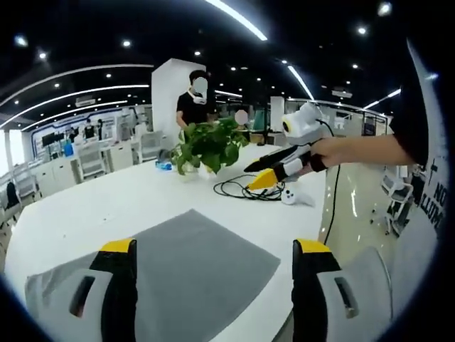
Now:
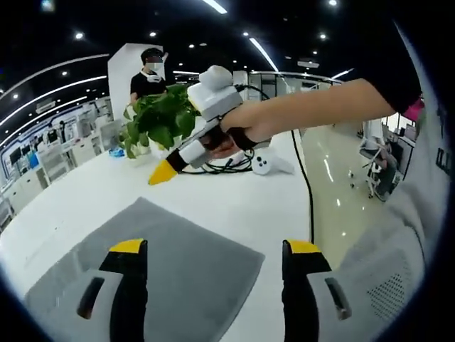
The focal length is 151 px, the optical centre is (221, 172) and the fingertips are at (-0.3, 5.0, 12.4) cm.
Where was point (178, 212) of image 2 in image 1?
[223, 225]
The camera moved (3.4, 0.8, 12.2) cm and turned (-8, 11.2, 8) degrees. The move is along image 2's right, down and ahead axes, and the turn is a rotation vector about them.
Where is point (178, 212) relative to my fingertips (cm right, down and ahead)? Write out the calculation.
Match in image 1: (223, 225)
Lens distortion: too large to triangulate
Estimated depth ≈ 32.0 cm
Right of the camera ≈ -9.8 cm
Down from the camera ≈ 8.9 cm
From the fingertips = (right, down, depth) - fingertips = (-9.8, 8.9, 32.0) - (-0.3, 5.0, 12.4) = (-9.5, 3.9, 19.6) cm
Between the fingers? no
